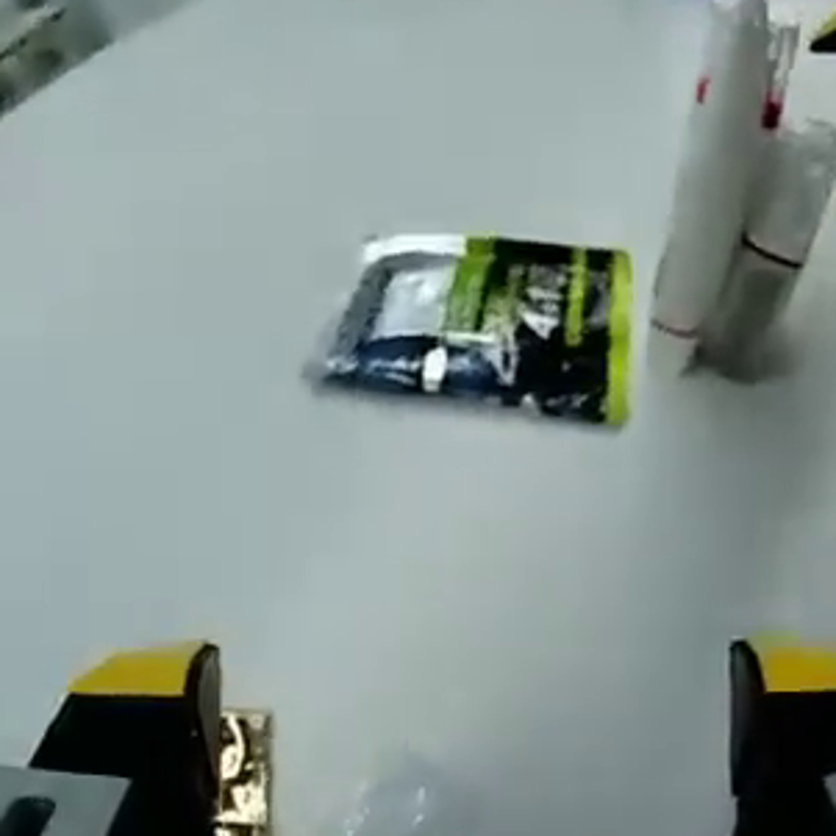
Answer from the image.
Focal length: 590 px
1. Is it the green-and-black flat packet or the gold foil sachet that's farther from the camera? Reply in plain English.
The green-and-black flat packet is farther.
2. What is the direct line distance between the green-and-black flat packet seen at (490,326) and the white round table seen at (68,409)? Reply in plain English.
The distance is about 25.3 centimetres.
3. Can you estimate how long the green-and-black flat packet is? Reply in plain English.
15.2 centimetres or so.
